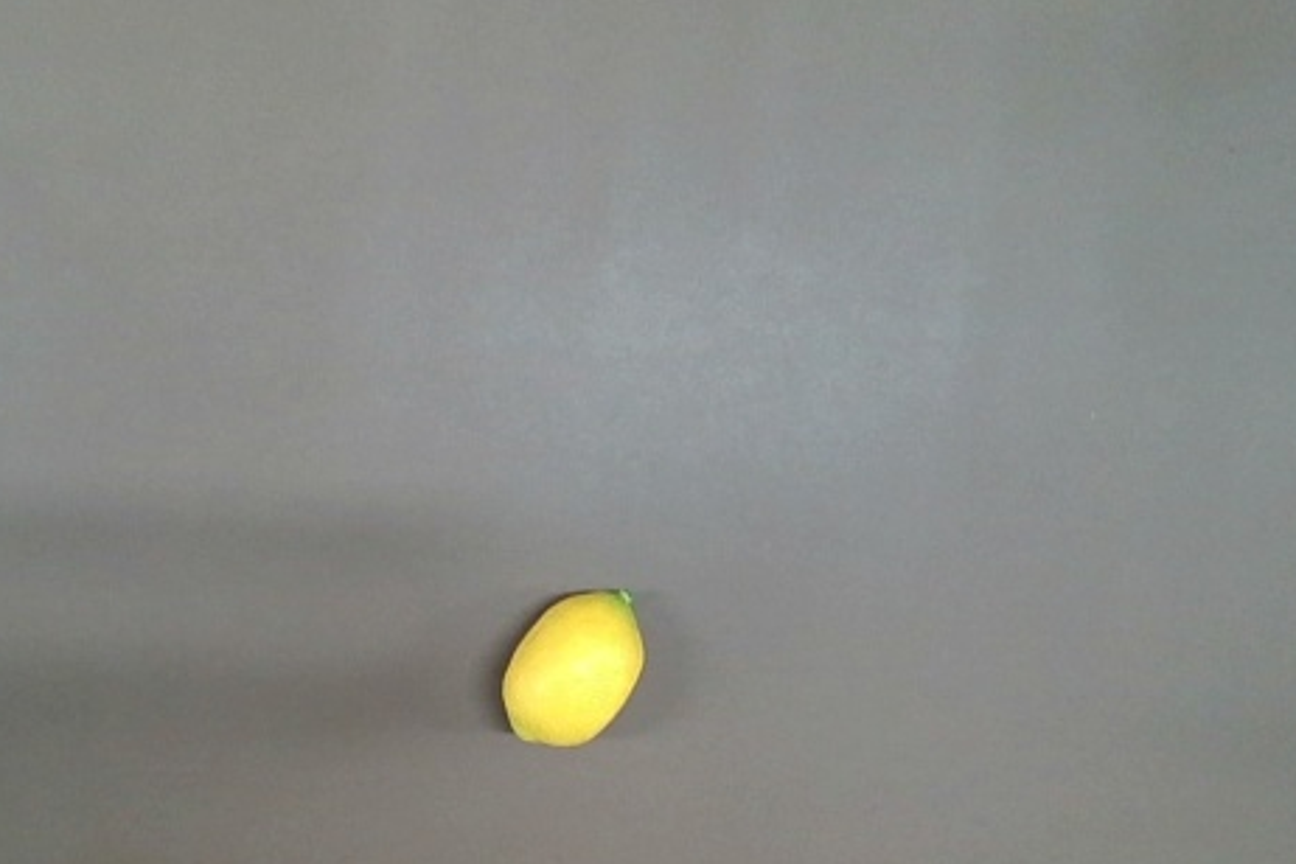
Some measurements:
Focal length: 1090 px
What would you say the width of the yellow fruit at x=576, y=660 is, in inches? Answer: 2.3
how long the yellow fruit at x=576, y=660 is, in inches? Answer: 3.6
